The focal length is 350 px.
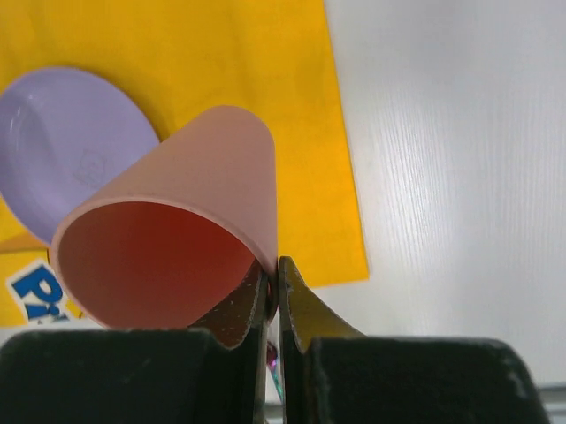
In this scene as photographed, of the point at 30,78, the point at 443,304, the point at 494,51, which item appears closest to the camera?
the point at 494,51

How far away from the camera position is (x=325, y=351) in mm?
34

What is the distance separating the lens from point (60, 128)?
0.363 meters

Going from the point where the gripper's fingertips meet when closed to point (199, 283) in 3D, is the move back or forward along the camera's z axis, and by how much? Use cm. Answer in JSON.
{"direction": "forward", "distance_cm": 3.1}

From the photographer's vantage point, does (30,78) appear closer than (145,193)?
No

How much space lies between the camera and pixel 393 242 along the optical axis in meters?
0.369

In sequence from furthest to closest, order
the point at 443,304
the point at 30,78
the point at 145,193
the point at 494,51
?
the point at 443,304 → the point at 30,78 → the point at 494,51 → the point at 145,193

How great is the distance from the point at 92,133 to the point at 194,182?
298 millimetres

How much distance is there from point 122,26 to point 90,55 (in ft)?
0.145

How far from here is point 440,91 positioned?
316 millimetres

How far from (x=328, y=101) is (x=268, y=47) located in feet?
0.245

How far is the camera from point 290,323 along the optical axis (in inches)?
3.14

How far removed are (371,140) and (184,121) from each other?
0.189m

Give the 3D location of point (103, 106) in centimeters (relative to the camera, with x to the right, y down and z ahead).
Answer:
(-18.2, -11.0, 34.7)

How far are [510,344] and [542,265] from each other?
0.333 feet

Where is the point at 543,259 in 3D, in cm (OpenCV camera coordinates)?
(27.1, 4.6, 35.6)

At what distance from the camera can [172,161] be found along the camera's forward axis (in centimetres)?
13.9

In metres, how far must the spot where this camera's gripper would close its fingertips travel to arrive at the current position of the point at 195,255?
0.063

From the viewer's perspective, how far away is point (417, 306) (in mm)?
390

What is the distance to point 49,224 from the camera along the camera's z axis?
0.394 m

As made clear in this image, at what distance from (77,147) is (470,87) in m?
0.398

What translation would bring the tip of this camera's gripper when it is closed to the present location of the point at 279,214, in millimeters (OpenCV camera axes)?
(0, -21, 223)

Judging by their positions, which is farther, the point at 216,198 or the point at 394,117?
the point at 394,117

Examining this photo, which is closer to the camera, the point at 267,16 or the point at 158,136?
the point at 267,16

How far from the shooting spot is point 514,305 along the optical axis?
37.6 cm

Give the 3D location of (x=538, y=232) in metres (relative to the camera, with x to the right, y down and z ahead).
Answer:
(0.259, 0.018, 0.348)

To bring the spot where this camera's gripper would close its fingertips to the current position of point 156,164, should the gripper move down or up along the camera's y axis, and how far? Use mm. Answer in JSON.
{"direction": "up", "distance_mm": 40}
